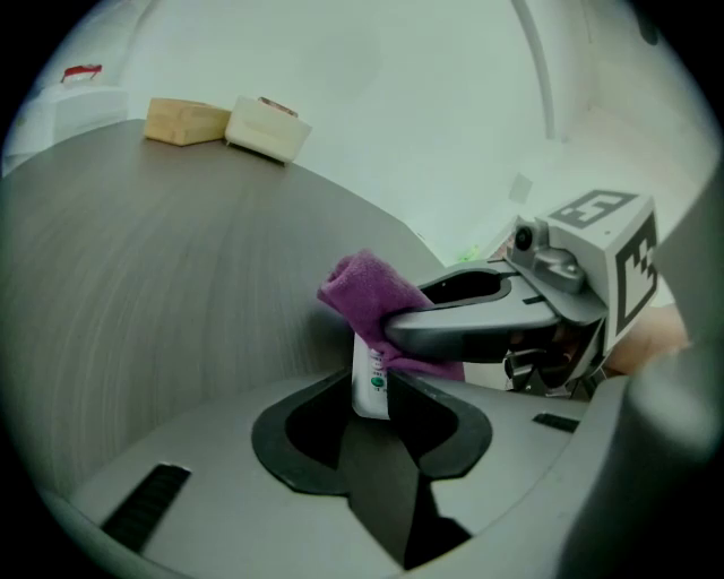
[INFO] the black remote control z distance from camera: no black remote control visible
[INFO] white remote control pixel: (369, 382)
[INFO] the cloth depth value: 9.7 centimetres
